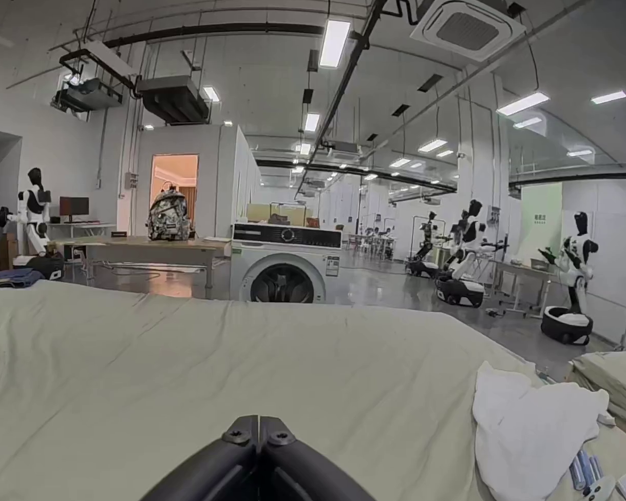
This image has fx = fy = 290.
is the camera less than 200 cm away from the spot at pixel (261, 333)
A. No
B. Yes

B. Yes

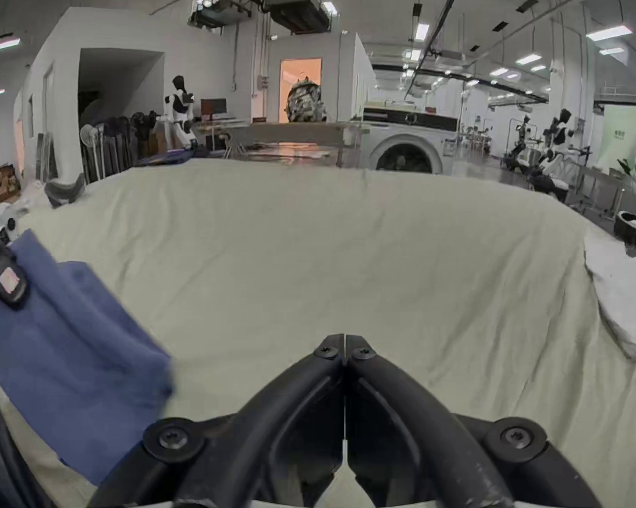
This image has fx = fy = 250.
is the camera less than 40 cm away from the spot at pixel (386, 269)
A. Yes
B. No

A. Yes

